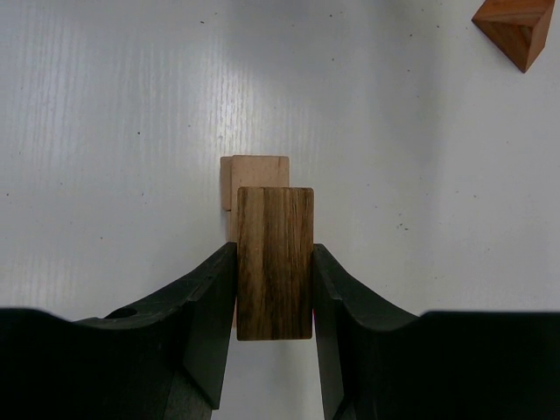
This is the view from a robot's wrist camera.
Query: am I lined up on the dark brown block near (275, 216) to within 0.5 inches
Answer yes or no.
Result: No.
